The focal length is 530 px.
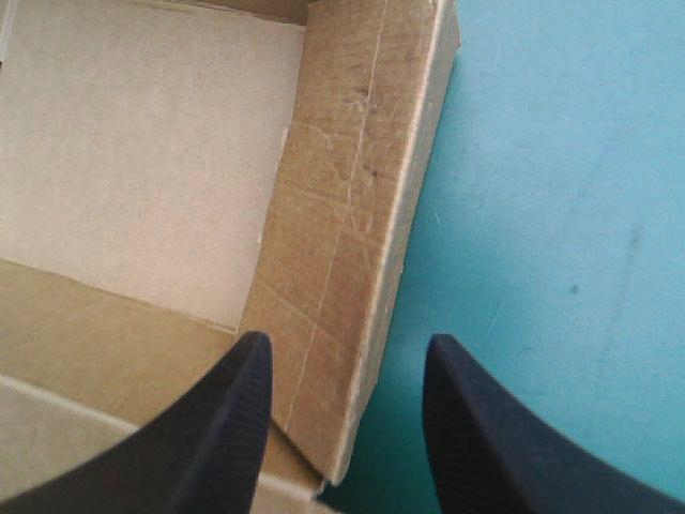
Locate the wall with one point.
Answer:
(344,213)

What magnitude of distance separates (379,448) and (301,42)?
0.732ft

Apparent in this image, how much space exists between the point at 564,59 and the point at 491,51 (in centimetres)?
3.6

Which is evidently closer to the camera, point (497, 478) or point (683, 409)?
point (497, 478)

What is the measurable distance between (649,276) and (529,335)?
0.207ft

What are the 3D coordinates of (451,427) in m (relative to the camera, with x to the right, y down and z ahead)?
(0.020, 0.036, 0.097)

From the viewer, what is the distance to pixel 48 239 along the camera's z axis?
318 mm

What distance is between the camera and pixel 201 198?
0.301m

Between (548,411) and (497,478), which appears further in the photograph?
(548,411)

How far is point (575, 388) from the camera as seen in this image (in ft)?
0.869

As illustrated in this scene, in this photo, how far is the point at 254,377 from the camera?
0.332 feet

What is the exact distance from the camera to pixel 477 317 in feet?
0.901

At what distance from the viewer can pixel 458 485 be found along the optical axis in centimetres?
9.2

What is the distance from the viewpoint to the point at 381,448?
0.283 metres

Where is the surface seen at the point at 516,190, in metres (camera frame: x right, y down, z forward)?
(0.090, -0.022, 0.272)

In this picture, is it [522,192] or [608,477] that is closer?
[608,477]

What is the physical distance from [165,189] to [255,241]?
6.2cm

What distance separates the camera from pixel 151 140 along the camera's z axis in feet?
1.003
